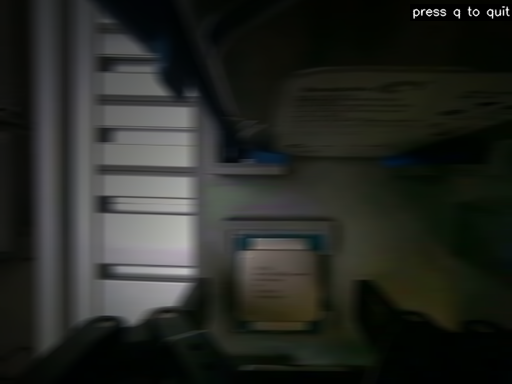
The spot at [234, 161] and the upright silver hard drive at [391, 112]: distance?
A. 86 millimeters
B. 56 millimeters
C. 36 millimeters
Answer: A.
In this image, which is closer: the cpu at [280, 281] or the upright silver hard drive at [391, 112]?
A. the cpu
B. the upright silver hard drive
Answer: B.
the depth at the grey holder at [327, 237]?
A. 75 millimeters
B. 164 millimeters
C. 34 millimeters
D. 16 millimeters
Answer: B.
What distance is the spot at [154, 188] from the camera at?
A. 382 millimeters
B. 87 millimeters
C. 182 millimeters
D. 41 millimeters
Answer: C.
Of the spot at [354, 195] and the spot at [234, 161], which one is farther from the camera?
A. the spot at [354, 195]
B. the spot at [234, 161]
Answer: A.
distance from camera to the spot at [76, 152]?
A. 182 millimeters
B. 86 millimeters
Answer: A.
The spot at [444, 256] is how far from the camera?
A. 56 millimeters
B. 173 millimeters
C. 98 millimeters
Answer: B.
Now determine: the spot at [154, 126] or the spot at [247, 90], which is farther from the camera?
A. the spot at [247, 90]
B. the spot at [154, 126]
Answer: B.
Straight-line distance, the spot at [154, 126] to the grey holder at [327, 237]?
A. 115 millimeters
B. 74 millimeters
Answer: A.
